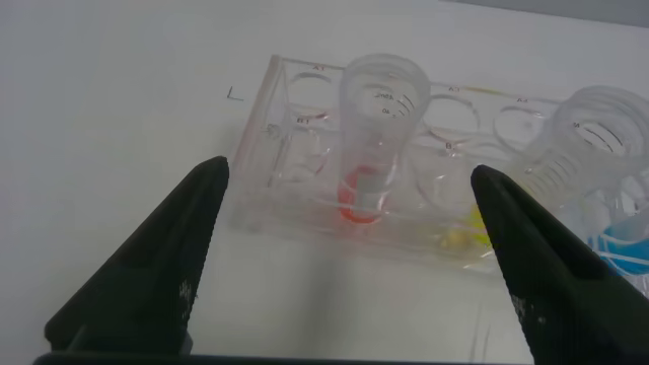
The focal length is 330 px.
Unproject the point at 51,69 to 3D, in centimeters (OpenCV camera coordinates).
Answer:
(-22.5, -9.7, 27.1)

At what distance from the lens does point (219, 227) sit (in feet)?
0.69

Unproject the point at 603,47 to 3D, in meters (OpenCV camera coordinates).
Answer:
(0.250, -0.123, 0.289)

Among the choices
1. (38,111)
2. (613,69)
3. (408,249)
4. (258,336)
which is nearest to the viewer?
(258,336)

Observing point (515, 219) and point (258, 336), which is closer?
point (515, 219)

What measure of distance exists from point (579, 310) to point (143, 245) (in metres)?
0.10

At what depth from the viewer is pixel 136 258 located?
75 millimetres

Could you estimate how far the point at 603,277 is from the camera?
7.3cm

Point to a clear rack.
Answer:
(294, 172)

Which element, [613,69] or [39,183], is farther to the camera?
[613,69]

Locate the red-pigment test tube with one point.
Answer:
[377,132]

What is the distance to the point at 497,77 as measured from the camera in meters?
0.27

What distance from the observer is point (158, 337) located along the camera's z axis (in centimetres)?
7.1

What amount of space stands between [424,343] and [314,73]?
208mm

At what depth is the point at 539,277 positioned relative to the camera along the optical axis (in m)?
0.08

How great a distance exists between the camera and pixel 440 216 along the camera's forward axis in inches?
8.36

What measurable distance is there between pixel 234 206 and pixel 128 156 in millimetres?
90

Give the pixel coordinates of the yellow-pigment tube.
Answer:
[583, 152]

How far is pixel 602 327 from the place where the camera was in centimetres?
6.3

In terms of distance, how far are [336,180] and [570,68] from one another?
23.1 cm
